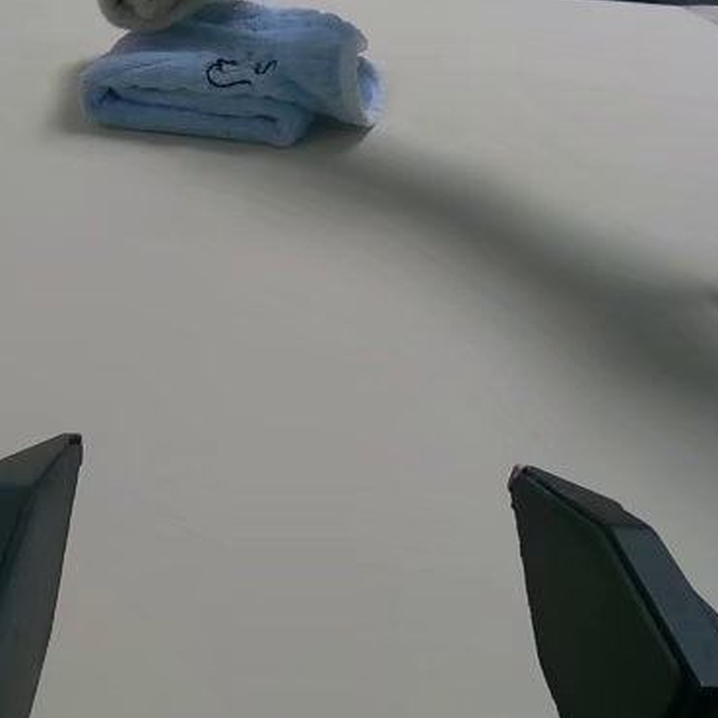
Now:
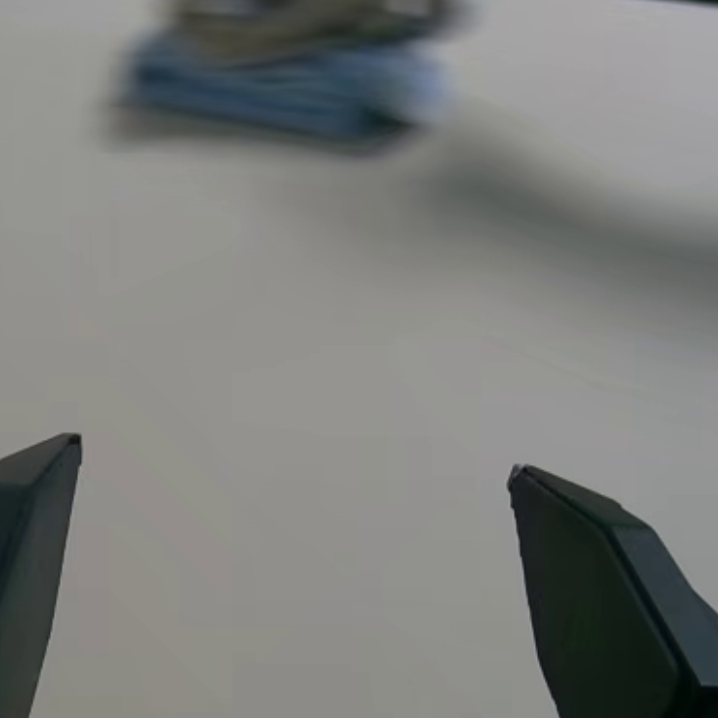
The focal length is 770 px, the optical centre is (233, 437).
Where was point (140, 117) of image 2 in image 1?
[90, 135]
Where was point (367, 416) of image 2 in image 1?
[324, 411]
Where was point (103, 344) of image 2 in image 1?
[68, 356]
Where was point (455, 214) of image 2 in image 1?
[400, 214]
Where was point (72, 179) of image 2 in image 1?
[29, 198]
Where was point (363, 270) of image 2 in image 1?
[315, 272]
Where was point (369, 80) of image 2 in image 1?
[312, 89]
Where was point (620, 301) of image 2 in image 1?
[558, 289]
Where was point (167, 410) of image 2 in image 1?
[133, 416]
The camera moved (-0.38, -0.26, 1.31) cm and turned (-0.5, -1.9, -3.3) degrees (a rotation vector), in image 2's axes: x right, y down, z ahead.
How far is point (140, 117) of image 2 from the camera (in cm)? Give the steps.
Same point in image 1: (90, 135)
Lens distortion: small
Corrected for the turn = (90, 135) rotated by (0.5, 1.9, 3.3) degrees = (134, 122)
Parallax in x = 134 − 140 = -6 px, too small to triangulate
Estimated depth ≈ 45.2 cm
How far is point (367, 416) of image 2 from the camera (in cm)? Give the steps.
Same point in image 1: (324, 411)
Lens distortion: small
Corrected for the turn = (324, 411) rotated by (0.5, 1.9, 3.3) degrees = (352, 410)
Parallax in x = 352 − 367 = -15 px
Pixels from centre = 352 − 233 = 119 px
Depth = (focal length × move right − pixels from centre × move ahead) ÷ parallax = (770 × (-0.38) − 119 × 1.31) ÷ (-15) = (-292.6 − 155.89) ÷ (-15) = -448.49 ÷ (-15) = 29.9 cm
